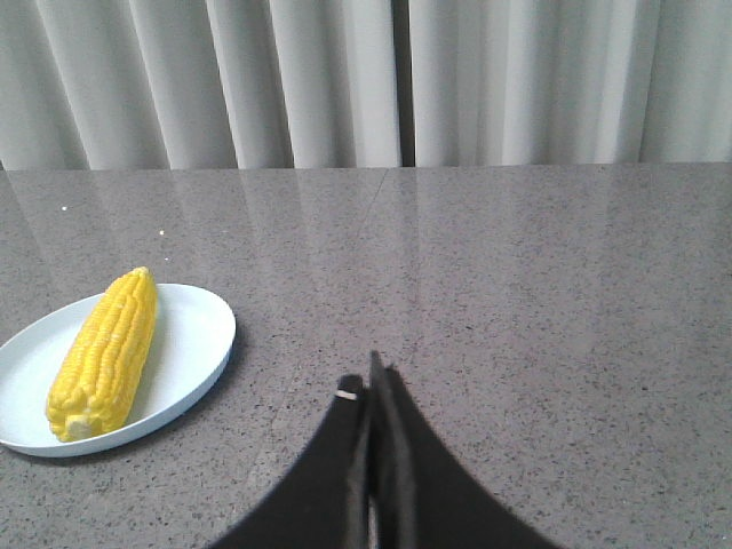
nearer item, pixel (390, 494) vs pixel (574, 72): pixel (390, 494)
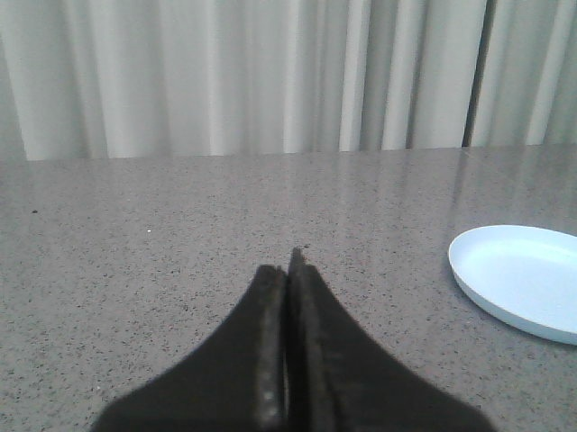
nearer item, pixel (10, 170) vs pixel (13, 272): pixel (13, 272)
